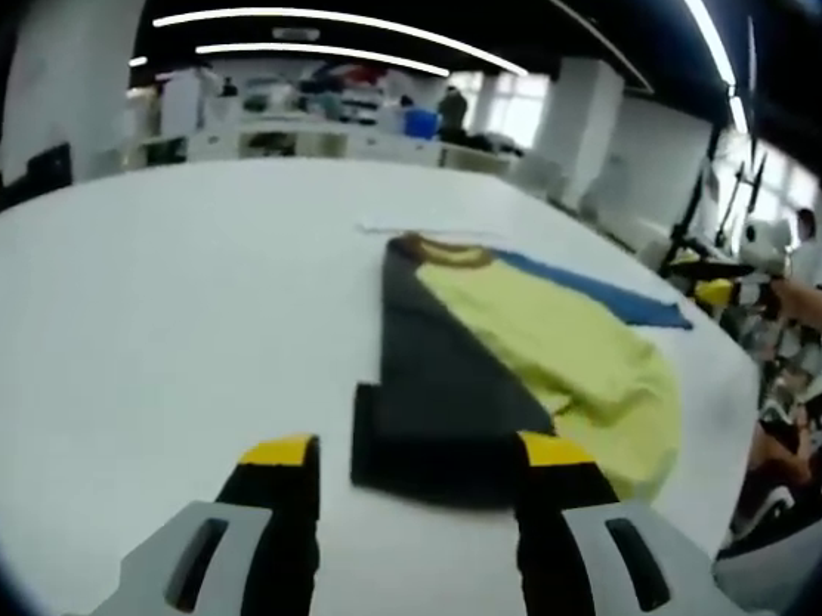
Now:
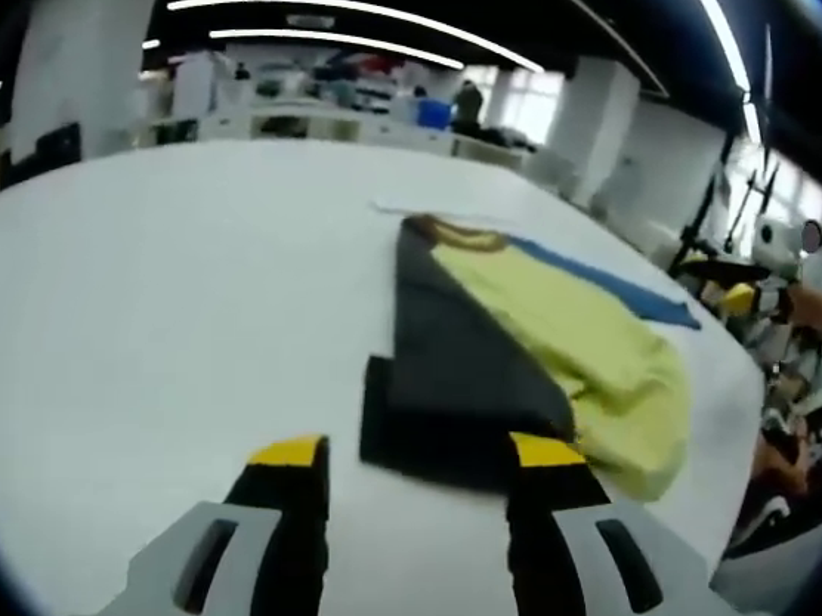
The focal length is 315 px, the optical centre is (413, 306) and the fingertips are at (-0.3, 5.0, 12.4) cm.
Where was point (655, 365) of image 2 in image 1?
[643, 373]
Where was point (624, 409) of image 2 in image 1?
[611, 421]
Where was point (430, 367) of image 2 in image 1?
[417, 392]
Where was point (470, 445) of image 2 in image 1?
[460, 466]
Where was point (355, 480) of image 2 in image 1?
[346, 501]
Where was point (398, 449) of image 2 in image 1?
[388, 473]
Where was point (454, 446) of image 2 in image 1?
[441, 469]
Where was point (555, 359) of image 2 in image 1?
[539, 376]
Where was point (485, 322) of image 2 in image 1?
[468, 343]
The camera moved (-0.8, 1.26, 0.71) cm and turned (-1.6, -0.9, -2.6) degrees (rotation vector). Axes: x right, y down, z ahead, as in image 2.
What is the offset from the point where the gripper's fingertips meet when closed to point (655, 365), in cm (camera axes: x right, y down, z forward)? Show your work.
Match in image 1: (643, 373)
Lens distortion: too large to triangulate
Depth by eye ≈ 23.5 cm
Right of the camera ≈ 23.6 cm
Down from the camera ≈ 5.8 cm
From the fingertips = (right, down, depth) − fingertips = (23.6, 5.8, 23.5) − (-0.3, 5.0, 12.4) = (23.9, 0.8, 11.1) cm
Is that point where the fingertips would close? no
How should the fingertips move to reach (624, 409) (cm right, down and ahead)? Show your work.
Match in image 1: (611, 421)
Lens distortion: too large to triangulate
Depth by eye ≈ 20.2 cm
Right of the camera ≈ 17.1 cm
Down from the camera ≈ 8.4 cm
From the fingertips = (right, down, depth) − fingertips = (17.1, 8.4, 20.2) − (-0.3, 5.0, 12.4) = (17.4, 3.4, 7.8) cm
Is that point where the fingertips would close? no
